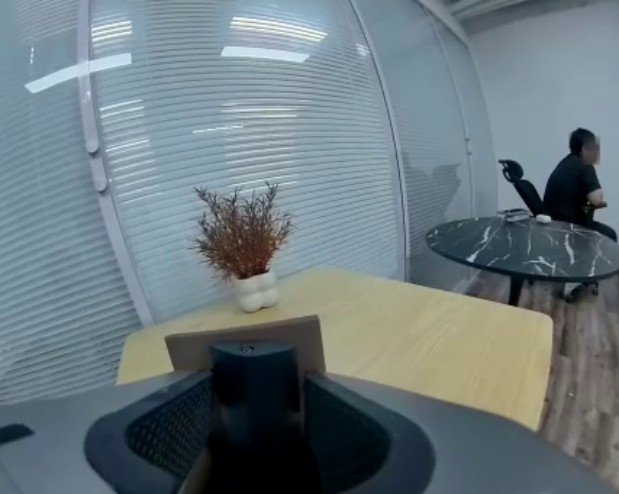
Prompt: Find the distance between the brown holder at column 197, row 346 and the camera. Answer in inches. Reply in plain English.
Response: Along the camera's viewing axis, the brown holder at column 197, row 346 is 3.5 inches out.

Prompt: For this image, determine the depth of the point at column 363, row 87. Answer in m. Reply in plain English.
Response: The point at column 363, row 87 lies at roughly 0.835 meters from the camera.

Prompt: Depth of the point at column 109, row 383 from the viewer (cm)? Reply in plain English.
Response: The camera sees the point at column 109, row 383 at a depth of 38.6 centimeters.

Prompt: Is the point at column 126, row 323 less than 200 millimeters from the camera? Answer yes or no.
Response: No

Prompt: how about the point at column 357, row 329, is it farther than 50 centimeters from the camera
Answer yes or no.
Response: No

